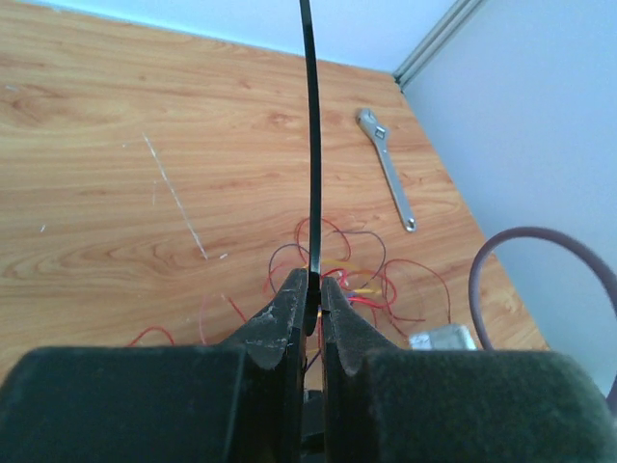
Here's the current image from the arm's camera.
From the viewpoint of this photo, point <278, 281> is 43.2 cm away.
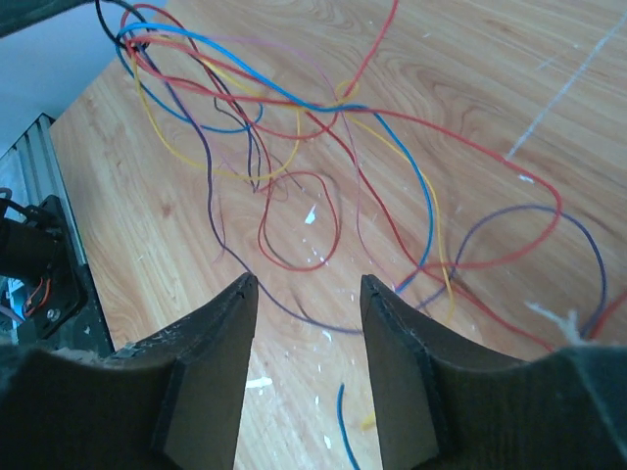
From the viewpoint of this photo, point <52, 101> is 63.1 cm away.
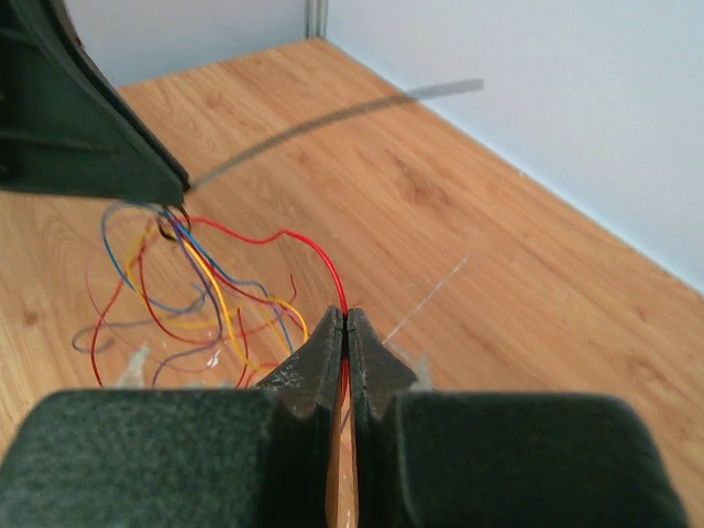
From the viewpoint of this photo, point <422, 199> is 54.6 cm away.
